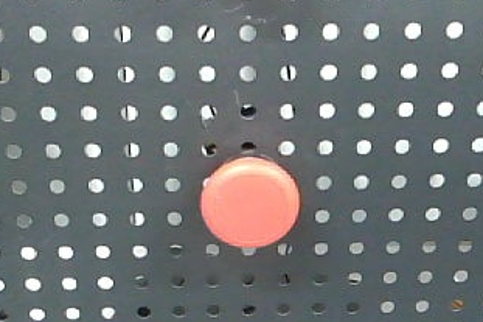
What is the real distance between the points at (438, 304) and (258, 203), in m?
0.11
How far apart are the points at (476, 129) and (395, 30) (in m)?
0.05
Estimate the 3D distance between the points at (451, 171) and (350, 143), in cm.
4.5
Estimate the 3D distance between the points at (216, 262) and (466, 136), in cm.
11.8
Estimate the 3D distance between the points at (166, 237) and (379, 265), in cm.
9.4
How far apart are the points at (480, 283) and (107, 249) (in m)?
0.17
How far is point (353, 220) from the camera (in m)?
0.33
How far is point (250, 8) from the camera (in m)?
0.29
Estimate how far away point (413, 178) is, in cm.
31.8
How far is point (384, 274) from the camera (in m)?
0.34
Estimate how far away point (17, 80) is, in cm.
29.6
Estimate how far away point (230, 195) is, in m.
0.30
